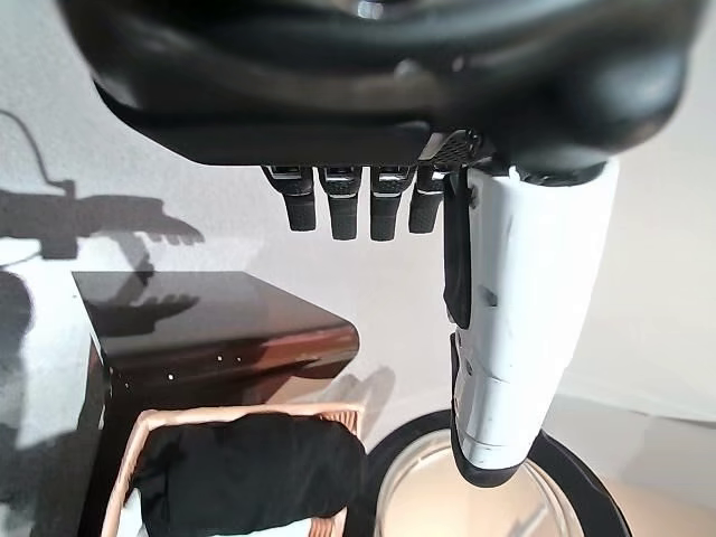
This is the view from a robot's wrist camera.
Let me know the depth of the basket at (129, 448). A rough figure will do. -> Approximately 12 inches
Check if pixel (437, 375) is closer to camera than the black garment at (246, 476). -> Nope
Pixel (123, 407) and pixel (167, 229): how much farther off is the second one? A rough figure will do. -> Approximately 14 inches
